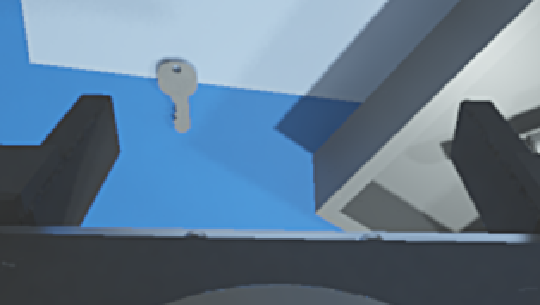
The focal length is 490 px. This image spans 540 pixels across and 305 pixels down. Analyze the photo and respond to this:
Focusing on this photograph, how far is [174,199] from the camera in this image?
0.27 meters

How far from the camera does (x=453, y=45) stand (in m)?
0.19

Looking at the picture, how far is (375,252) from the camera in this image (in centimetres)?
9.2

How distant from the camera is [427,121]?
188 millimetres

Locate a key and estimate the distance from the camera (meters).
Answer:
[179,88], 0.228 meters

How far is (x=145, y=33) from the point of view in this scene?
0.22 metres

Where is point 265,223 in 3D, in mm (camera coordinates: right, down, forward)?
(-2, 38, 281)

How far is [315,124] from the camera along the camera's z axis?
241 mm

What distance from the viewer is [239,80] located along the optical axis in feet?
0.75

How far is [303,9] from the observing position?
0.675 feet
